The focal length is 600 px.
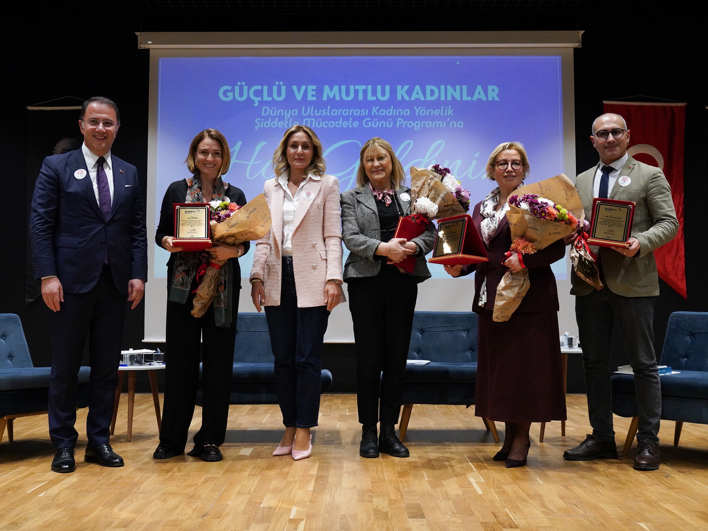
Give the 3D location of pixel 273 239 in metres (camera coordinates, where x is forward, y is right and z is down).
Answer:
(2.90, -0.39, -0.13)

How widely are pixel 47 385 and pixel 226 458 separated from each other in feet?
3.32

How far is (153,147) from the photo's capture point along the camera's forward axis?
5.70 m

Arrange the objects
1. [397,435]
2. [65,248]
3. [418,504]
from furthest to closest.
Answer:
1. [397,435]
2. [65,248]
3. [418,504]

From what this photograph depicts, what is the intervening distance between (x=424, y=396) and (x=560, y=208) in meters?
1.46

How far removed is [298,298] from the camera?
2.84m

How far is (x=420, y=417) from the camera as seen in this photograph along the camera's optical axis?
4.30m

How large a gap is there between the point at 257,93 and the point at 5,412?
3.72 m

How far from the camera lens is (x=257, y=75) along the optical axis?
18.8 feet

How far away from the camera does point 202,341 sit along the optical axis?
2913 mm

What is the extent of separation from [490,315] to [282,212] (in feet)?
3.68

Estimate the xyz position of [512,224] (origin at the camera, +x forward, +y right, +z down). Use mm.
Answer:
(2584, 686, -179)

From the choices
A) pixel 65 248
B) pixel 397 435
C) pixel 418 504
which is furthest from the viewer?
pixel 397 435

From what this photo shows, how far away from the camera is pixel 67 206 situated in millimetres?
2711

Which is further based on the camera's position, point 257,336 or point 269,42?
point 269,42

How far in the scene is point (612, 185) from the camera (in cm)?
288

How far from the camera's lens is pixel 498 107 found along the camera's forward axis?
18.5 feet

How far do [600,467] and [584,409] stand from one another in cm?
212

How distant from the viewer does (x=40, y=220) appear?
8.76 ft

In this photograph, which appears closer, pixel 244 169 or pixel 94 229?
pixel 94 229

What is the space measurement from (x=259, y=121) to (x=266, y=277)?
10.4 ft

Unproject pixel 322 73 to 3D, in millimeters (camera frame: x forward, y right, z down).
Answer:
(5728, -304, -1842)

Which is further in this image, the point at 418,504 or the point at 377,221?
the point at 377,221
